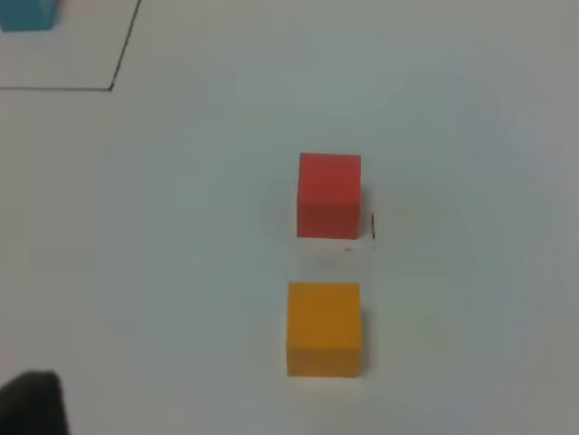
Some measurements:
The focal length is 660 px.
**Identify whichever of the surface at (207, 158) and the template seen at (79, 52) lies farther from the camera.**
The template seen at (79, 52).

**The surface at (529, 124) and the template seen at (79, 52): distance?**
36.7 cm.

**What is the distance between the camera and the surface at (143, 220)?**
45.0 cm.

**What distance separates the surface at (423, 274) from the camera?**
41.9 cm.

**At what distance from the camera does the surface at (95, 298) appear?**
41.2 cm.

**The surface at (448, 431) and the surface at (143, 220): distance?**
23.5 cm.

